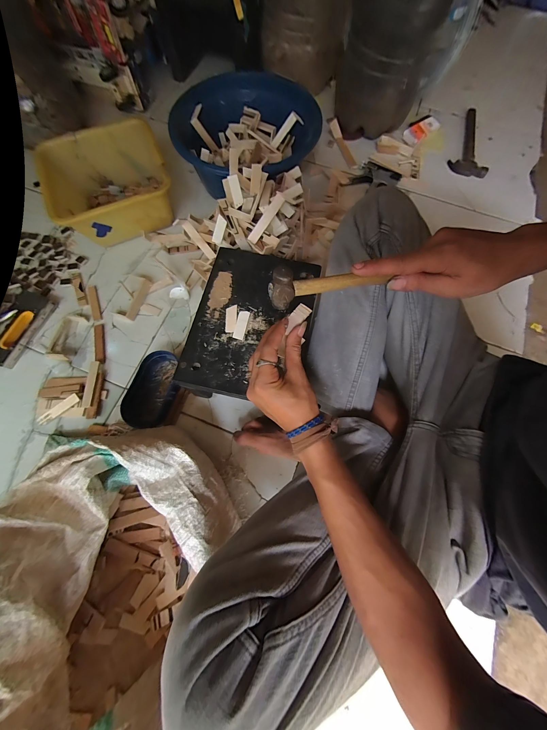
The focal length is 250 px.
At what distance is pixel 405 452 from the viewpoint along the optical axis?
0.358m

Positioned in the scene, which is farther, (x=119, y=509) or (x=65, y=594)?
(x=119, y=509)

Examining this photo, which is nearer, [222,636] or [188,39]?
[222,636]

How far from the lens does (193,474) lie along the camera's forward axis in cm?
38.6

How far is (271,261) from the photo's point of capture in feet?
1.570

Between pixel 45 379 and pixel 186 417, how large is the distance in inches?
12.61

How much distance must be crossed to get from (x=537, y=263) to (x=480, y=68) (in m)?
1.303

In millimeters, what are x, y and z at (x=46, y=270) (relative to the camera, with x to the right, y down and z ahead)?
(-550, -228, 615)

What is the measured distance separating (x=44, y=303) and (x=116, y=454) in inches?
18.36

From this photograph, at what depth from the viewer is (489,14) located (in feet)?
3.103

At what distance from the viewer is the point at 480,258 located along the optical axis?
0.251 m

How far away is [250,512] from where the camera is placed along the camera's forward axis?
0.469 m

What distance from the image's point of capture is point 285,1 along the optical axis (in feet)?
2.062

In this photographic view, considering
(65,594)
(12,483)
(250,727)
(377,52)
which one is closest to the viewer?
(250,727)

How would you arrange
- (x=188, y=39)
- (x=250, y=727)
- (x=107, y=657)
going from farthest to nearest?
(x=188, y=39) > (x=107, y=657) > (x=250, y=727)

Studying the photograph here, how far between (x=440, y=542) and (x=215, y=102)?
1.015m

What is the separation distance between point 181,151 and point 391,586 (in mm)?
805

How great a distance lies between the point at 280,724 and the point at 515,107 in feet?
4.986

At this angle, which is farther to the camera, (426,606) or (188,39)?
(188,39)

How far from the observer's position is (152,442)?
15.14 inches

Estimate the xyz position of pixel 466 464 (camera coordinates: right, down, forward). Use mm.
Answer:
(244, 126, 322)

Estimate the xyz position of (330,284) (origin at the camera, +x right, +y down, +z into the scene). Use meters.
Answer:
(0.062, -0.087, 0.272)

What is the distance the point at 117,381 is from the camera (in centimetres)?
55.0
